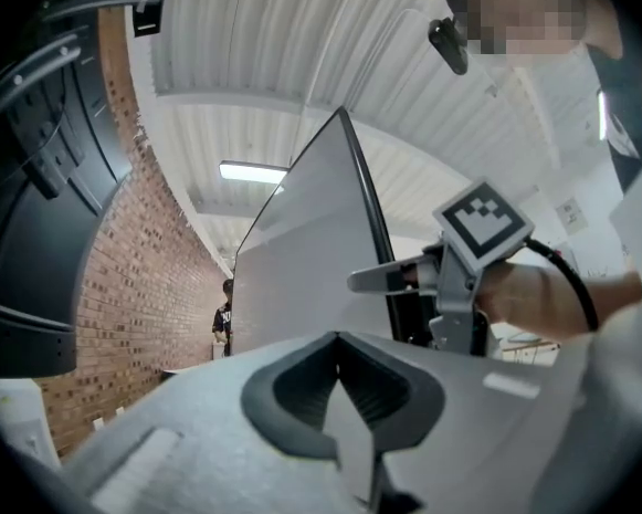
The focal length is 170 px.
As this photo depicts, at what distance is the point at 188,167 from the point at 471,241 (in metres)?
2.291

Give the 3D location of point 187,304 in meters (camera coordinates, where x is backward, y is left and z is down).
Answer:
(-1.692, 1.622, 0.589)

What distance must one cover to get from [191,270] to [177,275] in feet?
1.188

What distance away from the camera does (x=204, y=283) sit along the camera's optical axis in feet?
7.473

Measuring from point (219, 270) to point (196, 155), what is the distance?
7.220 feet

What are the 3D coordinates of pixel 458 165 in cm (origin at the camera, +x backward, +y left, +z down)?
(-157.0, -173.8, -115.7)

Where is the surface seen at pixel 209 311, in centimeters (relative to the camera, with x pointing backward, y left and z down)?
(-242.7, 184.9, 90.9)

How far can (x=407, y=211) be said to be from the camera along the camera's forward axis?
249.5 cm

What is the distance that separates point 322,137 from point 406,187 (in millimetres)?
2062

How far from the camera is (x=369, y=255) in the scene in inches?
8.60

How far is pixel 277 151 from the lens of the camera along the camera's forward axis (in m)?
1.479

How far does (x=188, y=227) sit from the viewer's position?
5.551 feet

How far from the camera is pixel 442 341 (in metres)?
0.112

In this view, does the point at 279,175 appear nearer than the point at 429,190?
Yes

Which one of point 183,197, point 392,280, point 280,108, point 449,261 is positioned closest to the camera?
point 449,261

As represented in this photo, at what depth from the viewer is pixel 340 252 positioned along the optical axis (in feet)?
0.845

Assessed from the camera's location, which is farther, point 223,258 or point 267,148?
point 223,258

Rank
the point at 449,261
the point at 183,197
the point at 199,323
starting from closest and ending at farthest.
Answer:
the point at 449,261, the point at 183,197, the point at 199,323

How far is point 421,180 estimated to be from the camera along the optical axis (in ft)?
6.116

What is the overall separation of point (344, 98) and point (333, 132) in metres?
1.189

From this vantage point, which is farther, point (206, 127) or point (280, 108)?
point (206, 127)

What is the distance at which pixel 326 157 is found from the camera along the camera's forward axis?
1.157ft

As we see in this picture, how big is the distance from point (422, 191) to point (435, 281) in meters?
2.555
